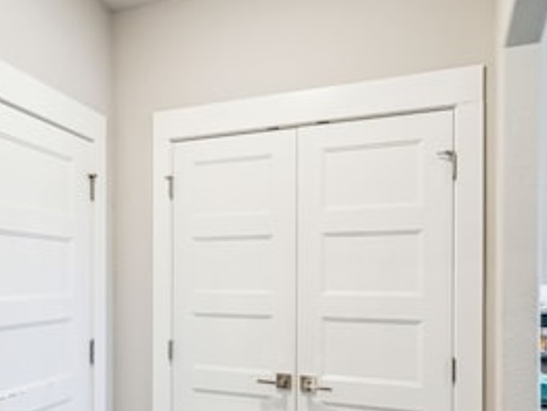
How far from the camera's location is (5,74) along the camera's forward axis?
1816mm

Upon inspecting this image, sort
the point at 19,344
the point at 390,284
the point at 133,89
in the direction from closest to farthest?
the point at 19,344 < the point at 390,284 < the point at 133,89

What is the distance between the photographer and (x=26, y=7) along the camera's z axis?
2003 millimetres

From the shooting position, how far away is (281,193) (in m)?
2.23

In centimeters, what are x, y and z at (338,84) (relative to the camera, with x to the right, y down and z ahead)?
(25, -49, 225)

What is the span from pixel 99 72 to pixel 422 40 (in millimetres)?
1468

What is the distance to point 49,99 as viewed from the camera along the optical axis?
2045 mm

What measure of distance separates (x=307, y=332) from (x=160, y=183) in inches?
39.2

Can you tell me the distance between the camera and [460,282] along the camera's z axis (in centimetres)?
198

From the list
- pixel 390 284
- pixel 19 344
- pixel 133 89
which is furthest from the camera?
pixel 133 89

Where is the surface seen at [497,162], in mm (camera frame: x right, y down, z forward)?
(803, -133, 1986)

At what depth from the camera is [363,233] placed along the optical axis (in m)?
2.12

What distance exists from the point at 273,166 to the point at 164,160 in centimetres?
54

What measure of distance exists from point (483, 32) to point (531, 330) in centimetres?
114

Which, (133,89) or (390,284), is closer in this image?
(390,284)

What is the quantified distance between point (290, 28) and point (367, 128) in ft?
1.94

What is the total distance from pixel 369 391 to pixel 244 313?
63cm

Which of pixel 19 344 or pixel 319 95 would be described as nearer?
pixel 19 344

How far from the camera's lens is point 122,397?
231 cm

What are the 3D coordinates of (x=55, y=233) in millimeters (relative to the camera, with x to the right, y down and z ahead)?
(-947, 128, 2016)

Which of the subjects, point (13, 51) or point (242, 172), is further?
point (242, 172)

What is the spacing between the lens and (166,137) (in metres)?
2.41

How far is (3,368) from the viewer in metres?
1.66
